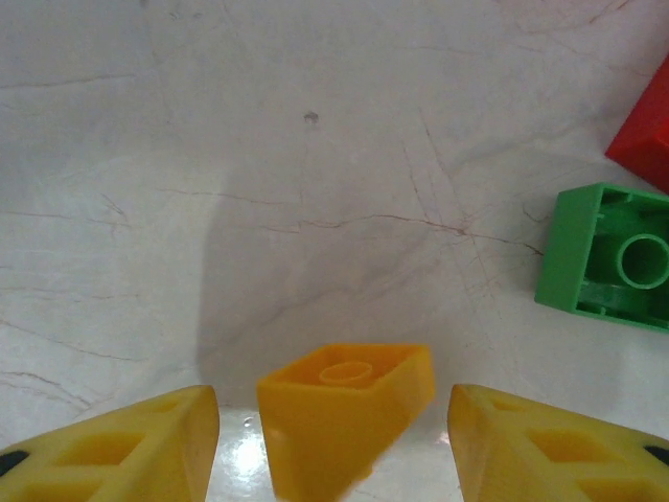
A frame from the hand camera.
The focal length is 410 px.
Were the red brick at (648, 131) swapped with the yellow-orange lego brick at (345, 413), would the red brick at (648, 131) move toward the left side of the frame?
yes

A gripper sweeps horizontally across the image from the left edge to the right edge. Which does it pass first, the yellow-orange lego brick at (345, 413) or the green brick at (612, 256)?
the yellow-orange lego brick

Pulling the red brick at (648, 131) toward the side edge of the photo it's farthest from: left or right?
left

